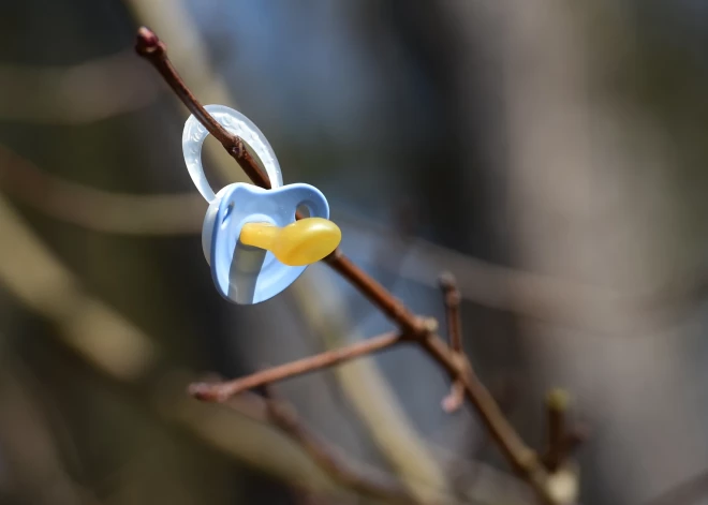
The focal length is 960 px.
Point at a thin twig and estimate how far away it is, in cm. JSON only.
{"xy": [193, 104], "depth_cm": 27.2}
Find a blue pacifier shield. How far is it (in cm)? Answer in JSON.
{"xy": [250, 261], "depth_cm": 30.4}
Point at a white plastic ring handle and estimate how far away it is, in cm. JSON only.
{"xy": [234, 128], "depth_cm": 30.0}
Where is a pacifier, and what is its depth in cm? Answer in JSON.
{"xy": [255, 219], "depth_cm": 29.4}
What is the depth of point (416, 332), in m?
0.391
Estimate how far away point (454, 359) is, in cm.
42.2
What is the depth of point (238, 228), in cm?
29.2
